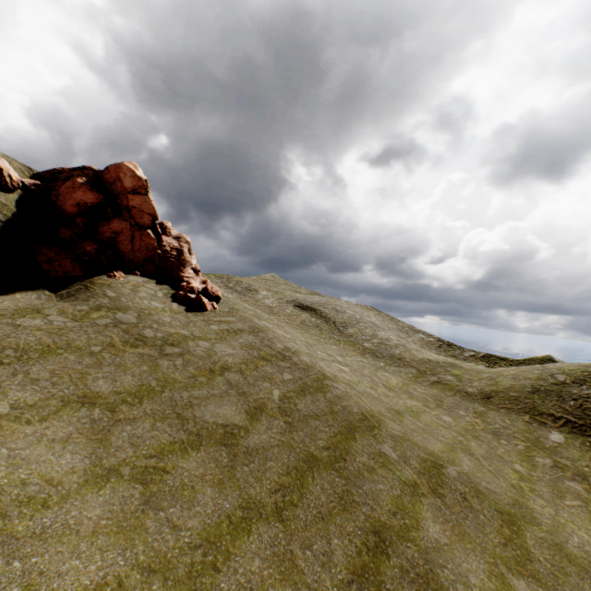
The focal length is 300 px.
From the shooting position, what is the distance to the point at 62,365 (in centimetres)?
1178

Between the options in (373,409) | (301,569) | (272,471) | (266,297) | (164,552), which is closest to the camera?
(164,552)

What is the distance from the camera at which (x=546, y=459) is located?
18234 millimetres

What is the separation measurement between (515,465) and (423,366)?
1444 centimetres

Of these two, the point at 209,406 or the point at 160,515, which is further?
the point at 209,406

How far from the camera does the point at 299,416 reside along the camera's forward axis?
13664 millimetres

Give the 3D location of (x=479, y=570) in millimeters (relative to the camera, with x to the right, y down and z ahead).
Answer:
(5884, 8774, 9438)

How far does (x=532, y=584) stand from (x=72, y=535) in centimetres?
1374

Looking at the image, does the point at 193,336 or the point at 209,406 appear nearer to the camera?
the point at 209,406

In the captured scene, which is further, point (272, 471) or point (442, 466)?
point (442, 466)

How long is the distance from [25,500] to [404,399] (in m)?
20.5

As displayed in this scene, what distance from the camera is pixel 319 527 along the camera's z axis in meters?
9.37

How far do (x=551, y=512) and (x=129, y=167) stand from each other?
102ft

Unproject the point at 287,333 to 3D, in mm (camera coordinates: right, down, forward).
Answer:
(-632, 3084, 23781)

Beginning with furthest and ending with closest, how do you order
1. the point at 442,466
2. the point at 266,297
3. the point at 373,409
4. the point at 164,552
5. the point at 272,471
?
the point at 266,297
the point at 373,409
the point at 442,466
the point at 272,471
the point at 164,552

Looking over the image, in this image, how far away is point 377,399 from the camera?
60.0ft

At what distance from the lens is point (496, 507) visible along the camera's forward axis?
12336 mm

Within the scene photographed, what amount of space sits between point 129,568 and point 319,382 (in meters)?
11.0

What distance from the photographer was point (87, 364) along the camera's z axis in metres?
12.4

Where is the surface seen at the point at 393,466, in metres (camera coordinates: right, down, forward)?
(4.15, 7.23, 12.47)

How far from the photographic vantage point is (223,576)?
7461mm

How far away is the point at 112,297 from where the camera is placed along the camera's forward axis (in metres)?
17.7

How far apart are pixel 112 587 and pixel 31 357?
29.2 feet
